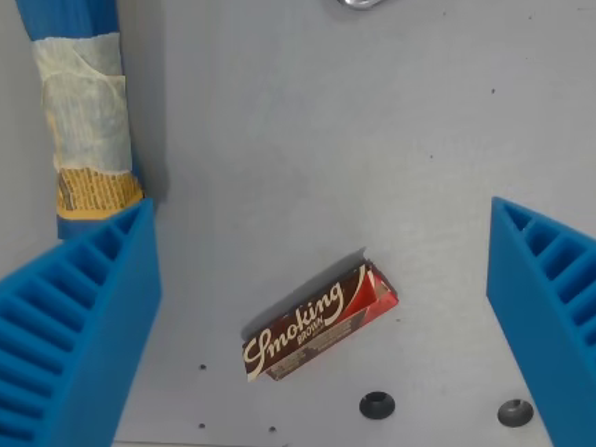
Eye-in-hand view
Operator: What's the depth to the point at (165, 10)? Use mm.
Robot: about 336 mm
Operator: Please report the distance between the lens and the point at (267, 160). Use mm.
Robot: about 364 mm
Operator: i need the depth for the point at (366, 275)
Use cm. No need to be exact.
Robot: about 38 cm
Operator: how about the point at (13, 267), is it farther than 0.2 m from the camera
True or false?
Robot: true
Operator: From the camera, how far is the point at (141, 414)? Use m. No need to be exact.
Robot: about 0.43 m
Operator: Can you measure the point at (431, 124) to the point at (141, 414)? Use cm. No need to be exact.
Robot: about 21 cm
